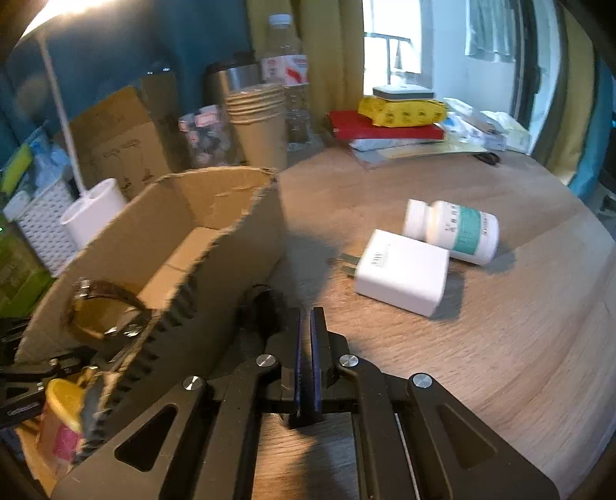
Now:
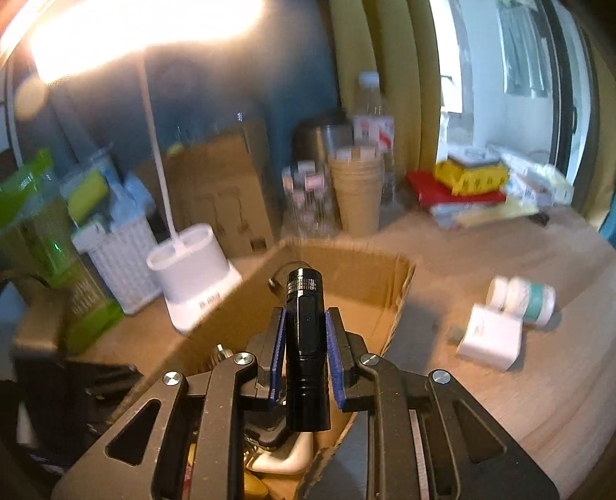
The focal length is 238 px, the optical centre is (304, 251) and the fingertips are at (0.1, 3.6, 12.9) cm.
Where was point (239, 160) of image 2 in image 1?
[135, 112]
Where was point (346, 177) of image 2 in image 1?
[239, 110]
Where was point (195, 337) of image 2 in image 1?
[73, 274]
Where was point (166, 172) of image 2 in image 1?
[73, 135]
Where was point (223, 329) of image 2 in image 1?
[101, 267]
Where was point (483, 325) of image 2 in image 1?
[387, 252]
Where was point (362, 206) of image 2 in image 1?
[260, 139]
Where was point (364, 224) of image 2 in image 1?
[264, 157]
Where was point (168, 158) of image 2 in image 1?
[76, 121]
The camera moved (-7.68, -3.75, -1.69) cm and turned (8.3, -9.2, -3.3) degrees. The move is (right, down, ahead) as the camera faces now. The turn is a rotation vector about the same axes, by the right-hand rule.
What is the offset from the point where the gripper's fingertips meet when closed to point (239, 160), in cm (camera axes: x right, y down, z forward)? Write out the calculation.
Same point in image 1: (135, 112)
Lens distortion: too large to triangulate
Depth ≈ 24.4 cm
Right of the camera ≈ -7.1 cm
Down from the camera ≈ -10.0 cm
Offset = (right, down, depth) − fingertips = (-7.1, -10.0, 24.4) − (0.1, 3.6, 12.9) = (-7.2, -13.6, 11.5) cm
If I closed now, would that point be between the fingertips? no
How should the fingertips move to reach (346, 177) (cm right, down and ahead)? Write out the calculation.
Same point in image 1: (239, 110)
Lens distortion: too large to triangulate
Depth ≈ 27.6 cm
Right of the camera ≈ 5.1 cm
Down from the camera ≈ -9.0 cm
Offset = (right, down, depth) − fingertips = (5.1, -9.0, 27.6) − (0.1, 3.6, 12.9) = (5.0, -12.6, 14.7) cm
If I closed now, would that point be between the fingertips? no
